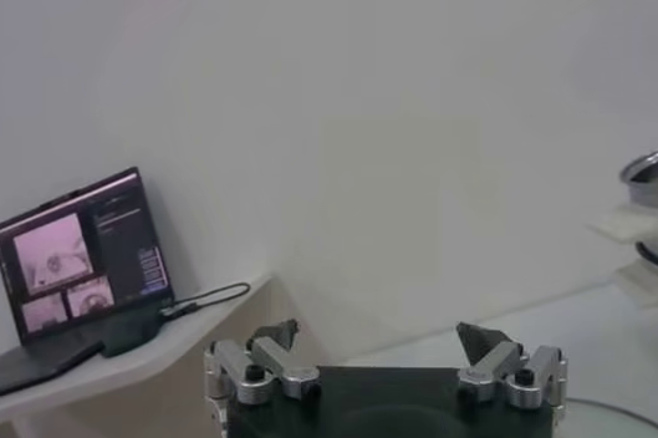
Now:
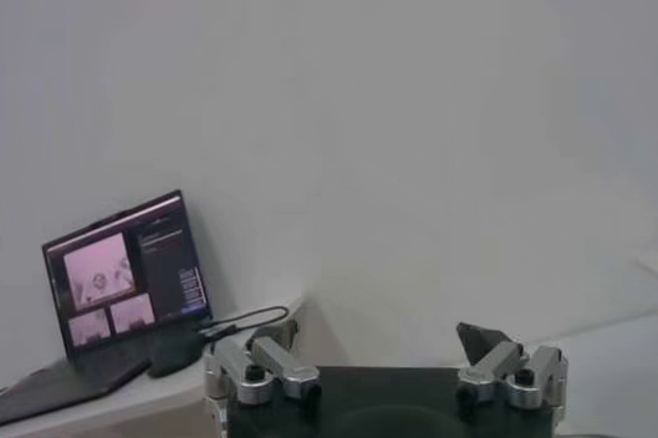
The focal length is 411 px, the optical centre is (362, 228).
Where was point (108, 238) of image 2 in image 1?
[61, 219]
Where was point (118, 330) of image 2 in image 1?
[75, 314]
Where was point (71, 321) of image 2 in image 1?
[24, 306]
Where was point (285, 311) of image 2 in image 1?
[247, 287]
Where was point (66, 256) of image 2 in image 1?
[16, 239]
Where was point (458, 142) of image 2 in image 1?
[421, 114]
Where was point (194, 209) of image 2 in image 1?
[152, 187]
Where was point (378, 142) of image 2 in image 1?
[341, 115]
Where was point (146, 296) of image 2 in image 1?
[104, 278]
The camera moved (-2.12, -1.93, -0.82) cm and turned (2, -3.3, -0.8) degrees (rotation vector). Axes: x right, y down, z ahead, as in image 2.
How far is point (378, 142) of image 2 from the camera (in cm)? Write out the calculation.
In image 1: (341, 115)
Lens distortion: small
Without the rotation = (341, 115) rotated by (-2, 3.3, 0.8) degrees = (366, 130)
Parallax in x = 366 - 378 = -12 px
Pixels from centre = 366 - 362 = 4 px
Depth = (focal length * move right - pixels from centre * move ahead) / parallax = (411 * (-2.12) - 4 * (-0.82)) / (-12) = (-871.32 - (-3.28)) / (-12) = -868.04 / (-12) = 72.3 cm
